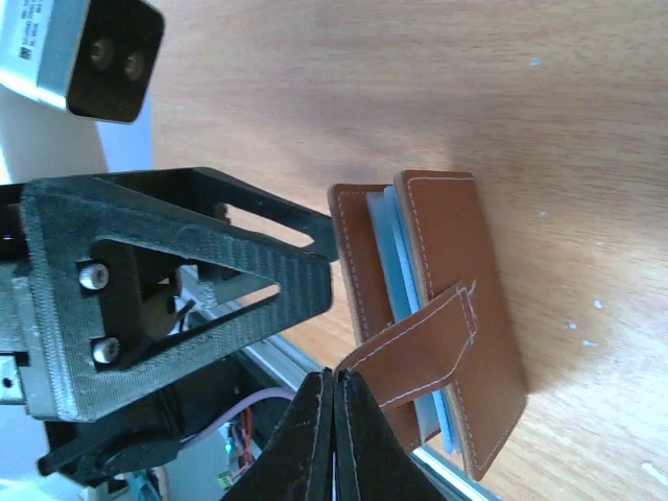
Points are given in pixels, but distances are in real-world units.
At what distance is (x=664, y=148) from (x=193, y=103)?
0.376 m

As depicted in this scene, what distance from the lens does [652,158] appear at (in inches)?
5.43

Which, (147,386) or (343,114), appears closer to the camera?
(147,386)

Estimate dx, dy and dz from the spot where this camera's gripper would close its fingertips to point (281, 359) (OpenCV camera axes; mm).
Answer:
(-42, 60, 250)

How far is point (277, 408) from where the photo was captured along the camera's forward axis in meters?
0.340

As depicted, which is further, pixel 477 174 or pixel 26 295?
pixel 477 174

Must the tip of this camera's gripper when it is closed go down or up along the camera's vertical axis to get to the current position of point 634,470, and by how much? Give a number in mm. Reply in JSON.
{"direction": "down", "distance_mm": 51}

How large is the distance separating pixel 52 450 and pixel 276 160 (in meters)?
0.251

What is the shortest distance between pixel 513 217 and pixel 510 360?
6.1 centimetres

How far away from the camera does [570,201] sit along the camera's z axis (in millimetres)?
159

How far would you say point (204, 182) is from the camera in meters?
0.179

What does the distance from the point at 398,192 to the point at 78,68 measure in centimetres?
10.6

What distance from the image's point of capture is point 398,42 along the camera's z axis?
0.689 ft

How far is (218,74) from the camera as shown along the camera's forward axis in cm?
35.4

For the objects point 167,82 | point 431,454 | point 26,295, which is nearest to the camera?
point 26,295

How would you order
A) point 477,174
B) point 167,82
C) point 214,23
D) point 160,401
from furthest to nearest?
point 167,82 > point 214,23 > point 160,401 > point 477,174

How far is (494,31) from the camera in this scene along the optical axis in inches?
6.78

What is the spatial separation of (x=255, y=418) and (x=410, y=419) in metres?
0.262

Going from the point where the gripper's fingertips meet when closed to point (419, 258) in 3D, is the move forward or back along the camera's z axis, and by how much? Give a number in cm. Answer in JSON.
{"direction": "forward", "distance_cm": 3.7}

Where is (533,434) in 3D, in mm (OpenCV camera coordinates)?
(91, 84, 183)

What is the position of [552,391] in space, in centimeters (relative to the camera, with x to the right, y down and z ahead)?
(9.5, 6.2, 17.4)

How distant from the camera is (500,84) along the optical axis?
17.3 centimetres

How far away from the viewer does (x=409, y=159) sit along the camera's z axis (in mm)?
215

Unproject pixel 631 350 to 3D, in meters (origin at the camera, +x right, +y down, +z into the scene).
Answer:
(0.111, 0.038, 0.150)

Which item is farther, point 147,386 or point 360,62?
point 360,62

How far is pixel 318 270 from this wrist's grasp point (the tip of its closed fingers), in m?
0.037

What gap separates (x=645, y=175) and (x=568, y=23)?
0.207ft
